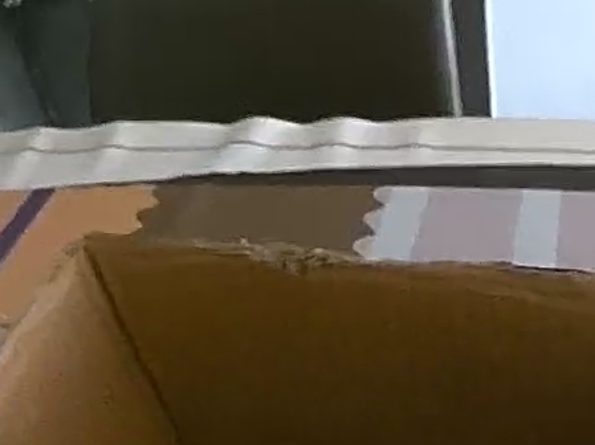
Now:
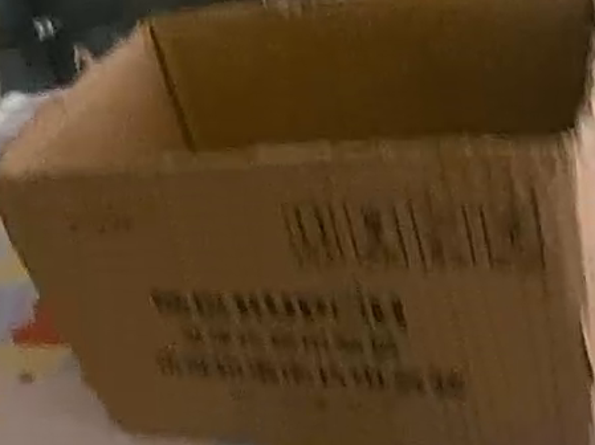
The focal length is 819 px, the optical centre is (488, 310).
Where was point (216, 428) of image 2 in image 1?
out of view
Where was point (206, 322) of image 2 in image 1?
out of view
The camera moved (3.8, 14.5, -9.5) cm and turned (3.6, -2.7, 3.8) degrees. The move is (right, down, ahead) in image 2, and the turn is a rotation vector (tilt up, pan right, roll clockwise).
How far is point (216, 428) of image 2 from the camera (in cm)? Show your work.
In image 1: out of view, so can't triangulate
Depth by eye ≈ 34.2 cm
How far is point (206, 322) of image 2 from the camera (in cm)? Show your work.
In image 1: out of view, so can't triangulate
Depth by eye ≈ 29.2 cm
